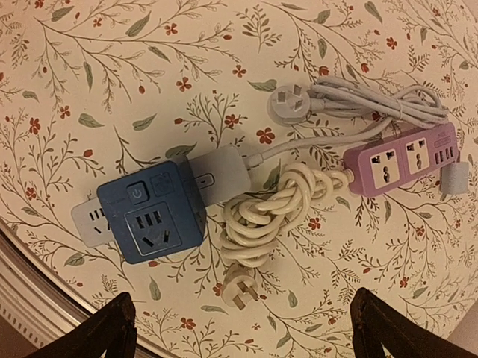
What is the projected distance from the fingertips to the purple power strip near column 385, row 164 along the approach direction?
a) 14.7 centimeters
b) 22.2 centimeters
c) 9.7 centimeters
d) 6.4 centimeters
a)
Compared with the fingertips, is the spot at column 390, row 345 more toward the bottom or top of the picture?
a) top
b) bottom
b)
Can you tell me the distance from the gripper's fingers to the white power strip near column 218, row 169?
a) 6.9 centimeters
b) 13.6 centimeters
b)
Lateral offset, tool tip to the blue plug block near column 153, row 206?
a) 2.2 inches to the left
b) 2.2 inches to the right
a)
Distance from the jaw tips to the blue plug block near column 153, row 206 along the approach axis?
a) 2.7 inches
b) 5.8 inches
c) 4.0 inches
a)
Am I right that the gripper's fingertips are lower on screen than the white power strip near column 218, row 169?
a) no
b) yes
b)
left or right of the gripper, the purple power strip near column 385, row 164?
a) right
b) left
a)
